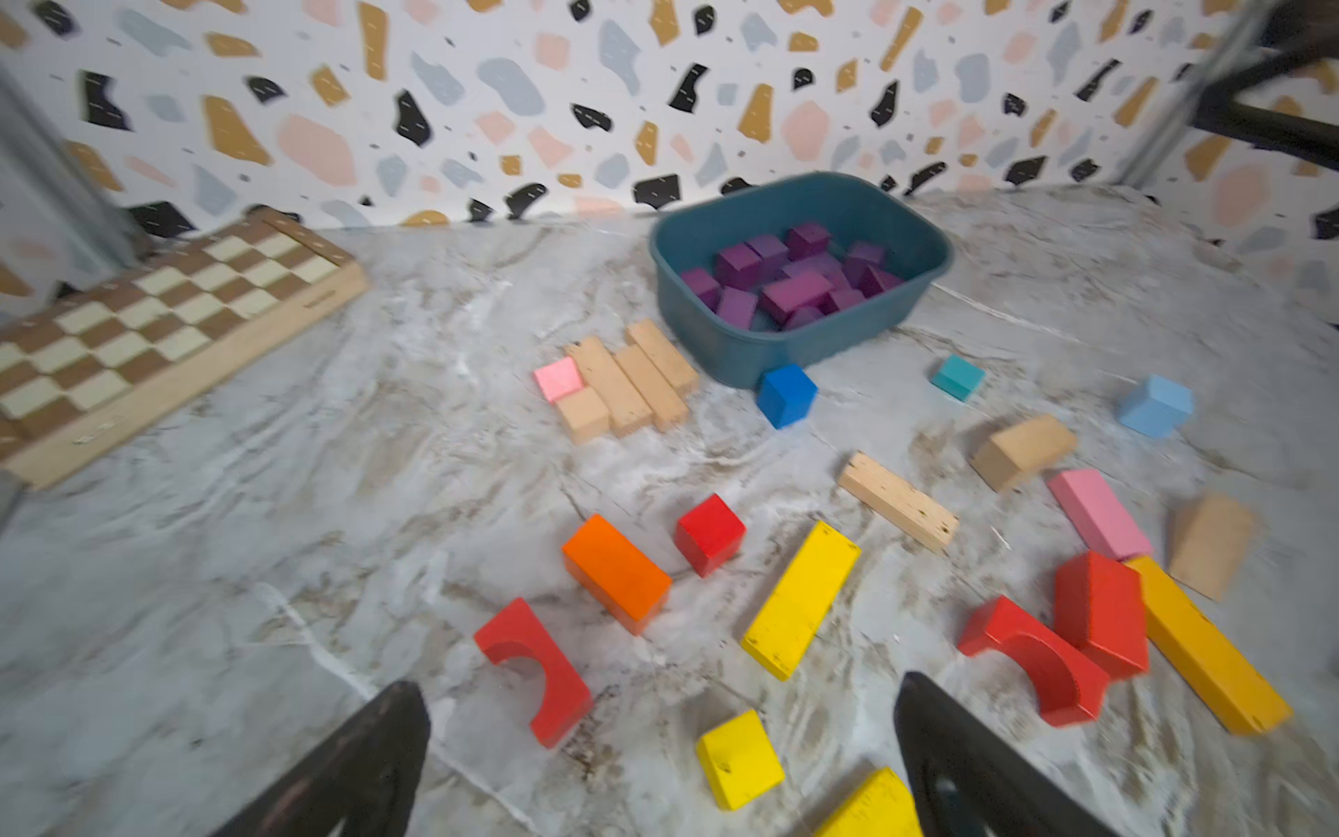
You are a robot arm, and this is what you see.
Assuming the long yellow bar near (778, 637) and the teal cube near (959, 376) were identical in real size, which would cover fewer pixels, the teal cube near (959, 376) or the long yellow bar near (778, 637)?
(1) the long yellow bar (2) the teal cube
(2) the teal cube
If your eyes travel up the frame, which of the orange bar near (611, 568) or the teal cube near (959, 376) is the final one they meet?
(1) the orange bar (2) the teal cube
(2) the teal cube
Which of the long yellow bar near (778, 637) or the light blue cube near (1155, 411) would come nearer the other if slid rightward in the camera's view?
(1) the light blue cube (2) the long yellow bar
(2) the long yellow bar
Which of the teal cube near (959, 376) or the orange bar near (611, 568) has the larger y coordinate if y increases upward in the image?
(1) the orange bar (2) the teal cube
(2) the teal cube
Which horizontal direction in the image must a gripper holding the orange bar near (611, 568) go to deliver it to the light blue cube near (1155, 411), right or left?
(1) right (2) left
(1) right
First claim: the orange bar near (611, 568) is not nearer the camera than the teal cube near (959, 376). Second claim: the teal cube near (959, 376) is not nearer the camera than the orange bar near (611, 568). Which is accurate, the second claim or the first claim?
(1) the first claim (2) the second claim
(2) the second claim
